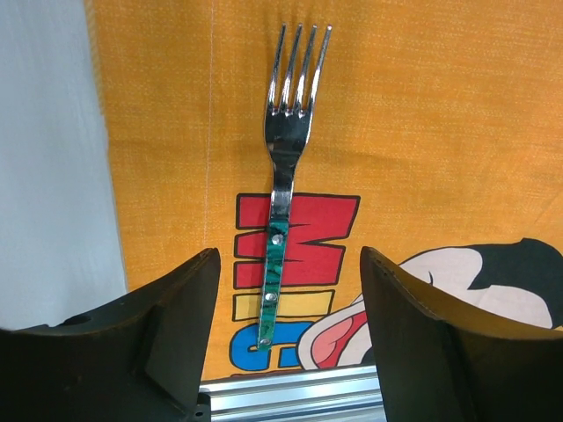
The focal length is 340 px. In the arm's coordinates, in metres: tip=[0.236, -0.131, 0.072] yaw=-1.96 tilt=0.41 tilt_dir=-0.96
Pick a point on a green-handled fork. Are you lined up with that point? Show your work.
Green-handled fork: pixel (286, 141)
Going straight down, the gripper lands at: (268, 199)
Error right in the image: about 0.011 m
Error up in the image: about 0.034 m
Image right, in the arm's axes = (cos(yaw), sin(yaw)) = (cos(-1.96), sin(-1.96)) = (-0.379, -0.925)
Image up, in the arm's axes = (-sin(yaw), cos(yaw)) = (0.925, -0.379)
Move = error right * image right + error up * image up = 0.011 * (-0.379, -0.925) + 0.034 * (0.925, -0.379) = (0.027, -0.023) m
New position = tip + move = (0.236, -0.131) + (0.027, -0.023) = (0.263, -0.154) m
Length of the move = sqrt(0.027^2 + (-0.023)^2) = 0.035 m
Lined up (within 0.02 m)? 0.035 >= 0.02, so no
